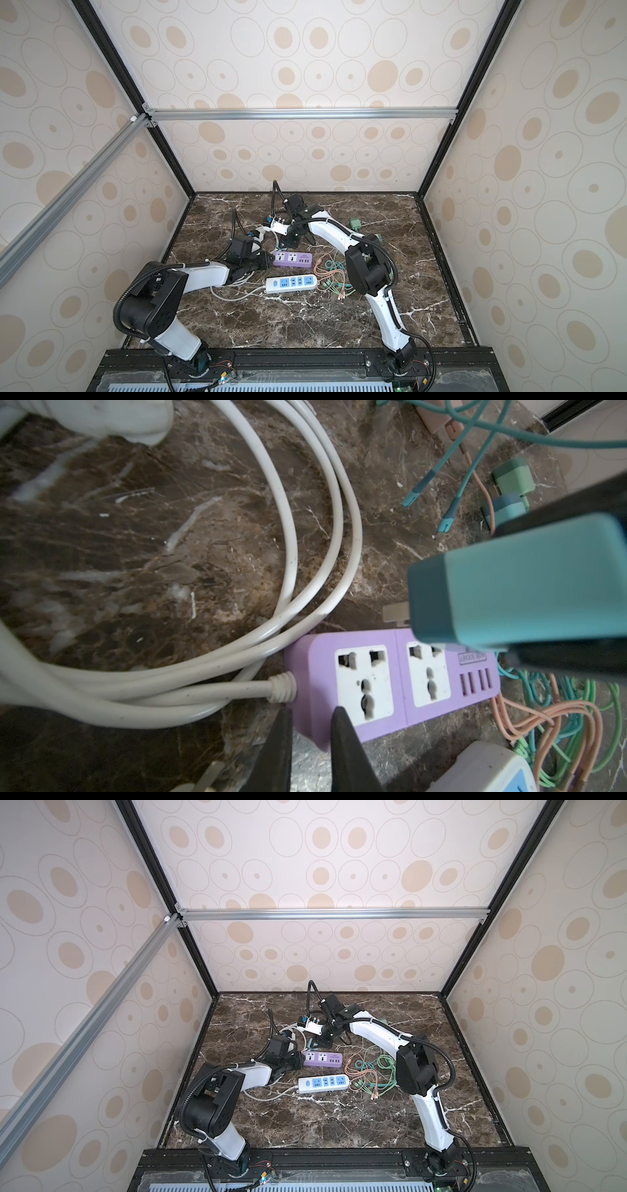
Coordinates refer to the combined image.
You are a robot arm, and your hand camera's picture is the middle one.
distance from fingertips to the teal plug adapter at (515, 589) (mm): 83
